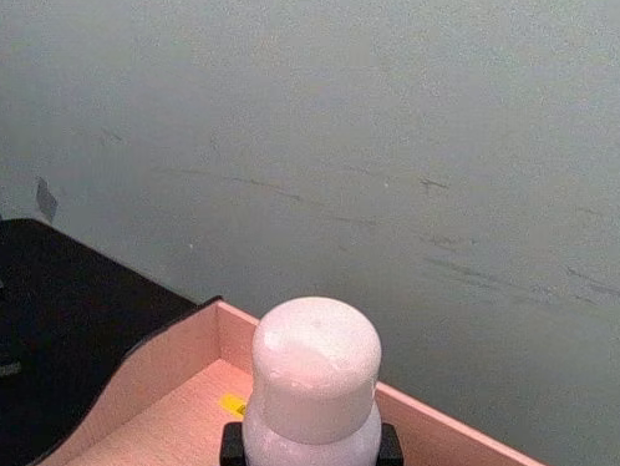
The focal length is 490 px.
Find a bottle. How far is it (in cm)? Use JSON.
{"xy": [310, 421], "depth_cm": 12.3}
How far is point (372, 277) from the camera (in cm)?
42.3
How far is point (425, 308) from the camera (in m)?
0.403
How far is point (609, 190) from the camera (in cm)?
28.5
